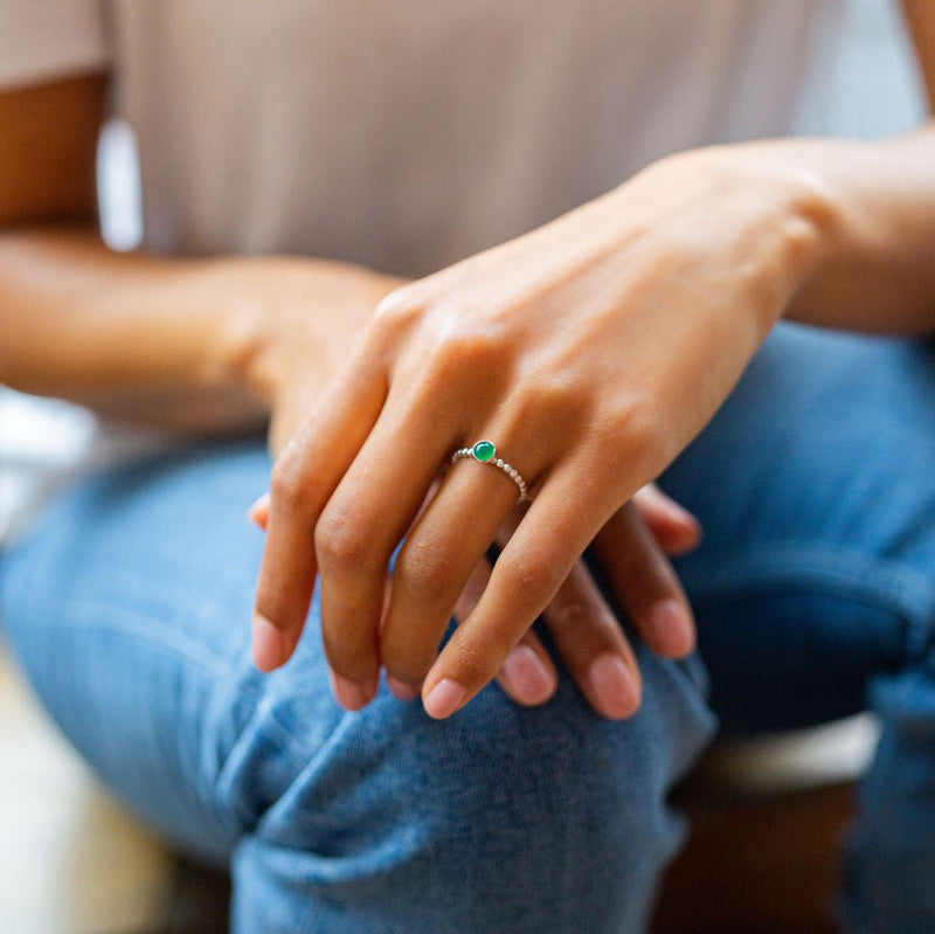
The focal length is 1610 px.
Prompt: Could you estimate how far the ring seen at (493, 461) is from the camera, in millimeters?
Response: About 357 mm

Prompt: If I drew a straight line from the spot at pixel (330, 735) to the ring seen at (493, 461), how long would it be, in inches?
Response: About 3.2 in

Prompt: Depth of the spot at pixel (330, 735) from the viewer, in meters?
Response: About 0.384 m

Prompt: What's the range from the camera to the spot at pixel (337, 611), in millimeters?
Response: About 363 mm

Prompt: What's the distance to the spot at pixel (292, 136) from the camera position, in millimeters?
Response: About 472 mm

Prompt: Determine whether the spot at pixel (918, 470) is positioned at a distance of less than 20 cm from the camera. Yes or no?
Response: No

